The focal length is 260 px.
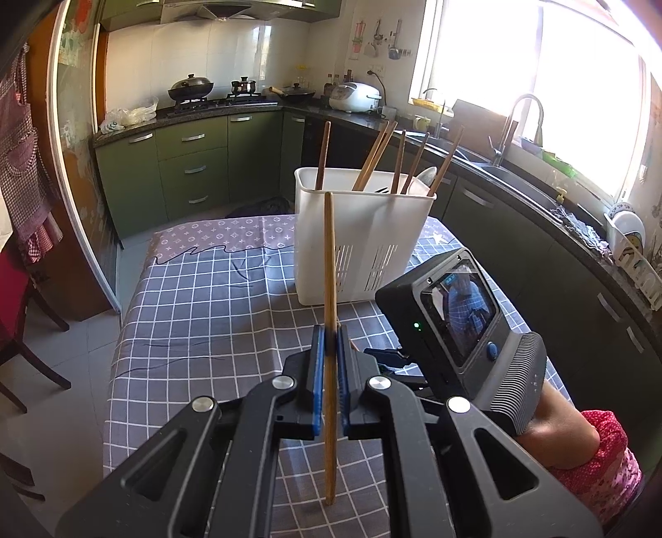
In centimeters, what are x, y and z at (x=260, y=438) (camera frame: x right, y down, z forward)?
(-1.8, 4.4, 5.5)

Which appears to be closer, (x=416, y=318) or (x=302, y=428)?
(x=302, y=428)

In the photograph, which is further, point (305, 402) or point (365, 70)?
point (365, 70)

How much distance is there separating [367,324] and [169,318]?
25.2 cm

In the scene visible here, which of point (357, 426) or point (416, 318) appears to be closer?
point (357, 426)

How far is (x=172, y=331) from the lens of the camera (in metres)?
0.260

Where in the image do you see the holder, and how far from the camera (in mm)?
[355,234], 254 mm

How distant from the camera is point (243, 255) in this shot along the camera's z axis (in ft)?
1.243

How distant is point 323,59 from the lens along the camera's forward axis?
5.106 ft

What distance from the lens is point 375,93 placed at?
53.19 inches

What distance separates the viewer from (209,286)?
32.2 centimetres

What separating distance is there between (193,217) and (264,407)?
1.841 meters

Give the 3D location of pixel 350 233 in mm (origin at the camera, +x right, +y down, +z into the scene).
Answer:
(21, -37, 251)

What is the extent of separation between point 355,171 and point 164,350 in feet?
0.986

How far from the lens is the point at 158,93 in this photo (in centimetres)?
120.2

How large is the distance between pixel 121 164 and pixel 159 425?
155.7 centimetres

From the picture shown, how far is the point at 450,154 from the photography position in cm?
21.8

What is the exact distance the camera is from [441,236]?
0.499m
